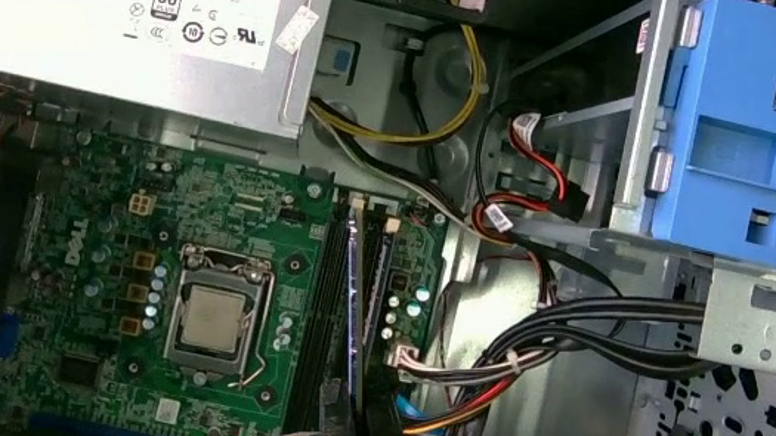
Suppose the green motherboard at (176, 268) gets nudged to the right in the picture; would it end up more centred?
yes
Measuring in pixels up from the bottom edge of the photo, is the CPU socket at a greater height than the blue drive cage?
no
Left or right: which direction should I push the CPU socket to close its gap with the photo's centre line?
right
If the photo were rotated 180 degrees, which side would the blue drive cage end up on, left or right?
left
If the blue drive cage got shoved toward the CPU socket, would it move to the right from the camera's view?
no
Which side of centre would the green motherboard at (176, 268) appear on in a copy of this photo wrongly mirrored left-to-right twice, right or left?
left
